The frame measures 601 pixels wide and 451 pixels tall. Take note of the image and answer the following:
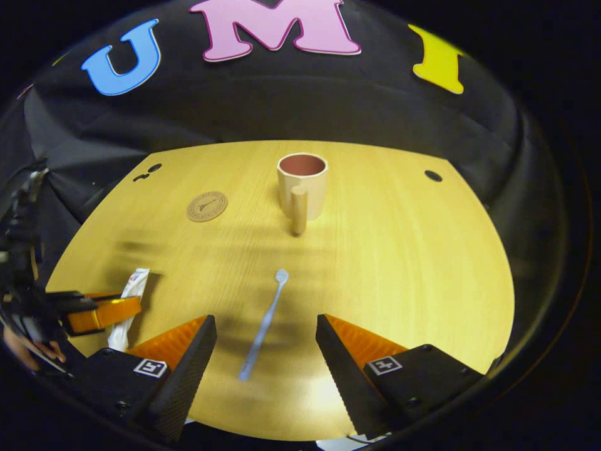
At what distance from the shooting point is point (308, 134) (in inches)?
21.15

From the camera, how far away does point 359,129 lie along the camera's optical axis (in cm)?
50.0

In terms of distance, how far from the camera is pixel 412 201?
0.391 meters

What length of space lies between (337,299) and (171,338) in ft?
0.699

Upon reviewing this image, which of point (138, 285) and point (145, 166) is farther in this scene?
point (145, 166)

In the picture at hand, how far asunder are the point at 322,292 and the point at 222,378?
18.9 centimetres

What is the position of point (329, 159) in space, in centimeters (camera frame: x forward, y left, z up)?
(49.7, -8.1, 19.3)

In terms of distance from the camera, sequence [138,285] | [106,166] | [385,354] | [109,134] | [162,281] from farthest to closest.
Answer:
[106,166] > [109,134] > [162,281] > [138,285] > [385,354]

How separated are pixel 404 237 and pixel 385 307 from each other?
14.7 cm

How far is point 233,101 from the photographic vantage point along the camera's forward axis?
41.7 cm

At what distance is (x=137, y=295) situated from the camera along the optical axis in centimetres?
19.4

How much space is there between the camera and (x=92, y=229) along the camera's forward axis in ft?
1.101

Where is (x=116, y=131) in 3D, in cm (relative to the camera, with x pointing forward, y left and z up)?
(40.1, 61.4, 39.2)

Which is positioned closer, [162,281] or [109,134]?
[162,281]

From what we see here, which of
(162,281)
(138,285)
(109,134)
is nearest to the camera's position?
(138,285)

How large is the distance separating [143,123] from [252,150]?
414 millimetres

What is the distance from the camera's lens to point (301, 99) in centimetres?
42.1

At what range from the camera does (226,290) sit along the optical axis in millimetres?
259

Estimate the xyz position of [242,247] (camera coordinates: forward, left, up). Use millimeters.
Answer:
(311, 92, -41)

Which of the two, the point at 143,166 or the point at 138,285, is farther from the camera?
the point at 143,166

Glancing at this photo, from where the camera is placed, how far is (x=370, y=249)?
31.0cm

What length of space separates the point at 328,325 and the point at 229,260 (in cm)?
21.3

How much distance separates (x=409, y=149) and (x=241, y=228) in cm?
57.1
